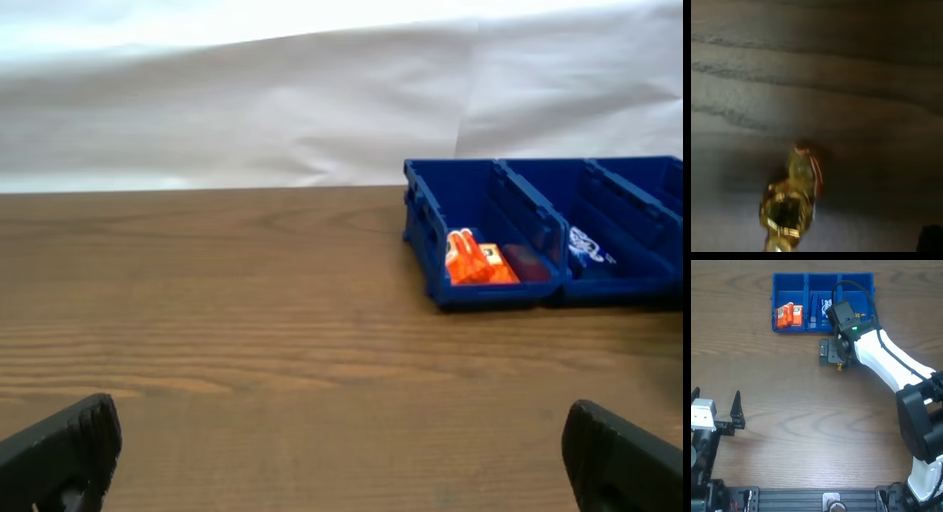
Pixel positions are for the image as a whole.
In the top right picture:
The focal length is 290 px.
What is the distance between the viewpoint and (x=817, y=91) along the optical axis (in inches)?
4.73

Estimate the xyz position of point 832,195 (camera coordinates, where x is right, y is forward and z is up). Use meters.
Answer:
(0.006, 0.128, -0.030)

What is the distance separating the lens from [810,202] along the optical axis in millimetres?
123

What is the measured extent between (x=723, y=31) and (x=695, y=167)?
6.0 centimetres

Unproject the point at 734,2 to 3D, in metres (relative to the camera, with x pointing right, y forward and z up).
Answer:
(-0.032, 0.113, 0.048)

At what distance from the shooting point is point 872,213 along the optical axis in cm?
13.0

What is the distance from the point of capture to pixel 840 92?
0.121 m

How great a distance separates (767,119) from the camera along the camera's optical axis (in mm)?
122

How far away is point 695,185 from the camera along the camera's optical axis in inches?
4.97

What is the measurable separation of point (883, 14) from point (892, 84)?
0.027 m

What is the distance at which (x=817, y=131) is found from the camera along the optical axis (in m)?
0.123

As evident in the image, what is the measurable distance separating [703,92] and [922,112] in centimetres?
9.1

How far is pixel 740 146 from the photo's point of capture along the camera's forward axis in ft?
0.405

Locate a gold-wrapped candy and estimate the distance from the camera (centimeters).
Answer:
[789, 206], 12.1 centimeters

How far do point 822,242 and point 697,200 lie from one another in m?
0.060
